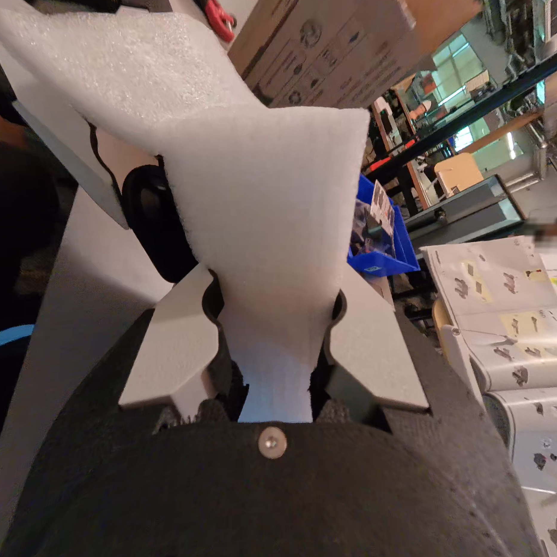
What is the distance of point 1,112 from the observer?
142 mm

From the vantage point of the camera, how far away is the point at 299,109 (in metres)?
0.070

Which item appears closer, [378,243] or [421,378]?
[421,378]

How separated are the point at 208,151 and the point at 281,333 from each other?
0.263 ft

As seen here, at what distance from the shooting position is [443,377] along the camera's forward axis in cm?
6.8

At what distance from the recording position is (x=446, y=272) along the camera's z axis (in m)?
0.447

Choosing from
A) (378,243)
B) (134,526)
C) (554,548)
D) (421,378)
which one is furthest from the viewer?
(378,243)

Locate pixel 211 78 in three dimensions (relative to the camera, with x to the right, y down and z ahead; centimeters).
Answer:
(-2.8, -8.3, 9.9)

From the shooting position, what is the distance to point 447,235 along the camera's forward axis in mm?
735

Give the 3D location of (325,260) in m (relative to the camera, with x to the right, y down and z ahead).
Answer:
(0.018, -0.007, 0.090)

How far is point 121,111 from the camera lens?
0.259 ft

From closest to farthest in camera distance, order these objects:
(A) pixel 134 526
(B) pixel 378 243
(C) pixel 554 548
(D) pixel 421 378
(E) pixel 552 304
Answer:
(A) pixel 134 526 < (D) pixel 421 378 < (C) pixel 554 548 < (E) pixel 552 304 < (B) pixel 378 243

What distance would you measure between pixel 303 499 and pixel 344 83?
1.126 ft

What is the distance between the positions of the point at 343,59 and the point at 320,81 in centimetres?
2.8

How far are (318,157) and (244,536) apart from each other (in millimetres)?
85

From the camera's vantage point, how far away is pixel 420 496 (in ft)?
0.143

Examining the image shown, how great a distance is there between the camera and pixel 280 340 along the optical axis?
11.6cm

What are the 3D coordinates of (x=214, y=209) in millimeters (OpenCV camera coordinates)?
(-23, -26, 88)

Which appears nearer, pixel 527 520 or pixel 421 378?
pixel 527 520

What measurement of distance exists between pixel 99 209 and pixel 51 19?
0.204 m

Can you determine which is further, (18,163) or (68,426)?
(18,163)

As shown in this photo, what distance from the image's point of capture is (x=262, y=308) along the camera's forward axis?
0.354ft

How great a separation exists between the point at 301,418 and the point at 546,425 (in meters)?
0.344
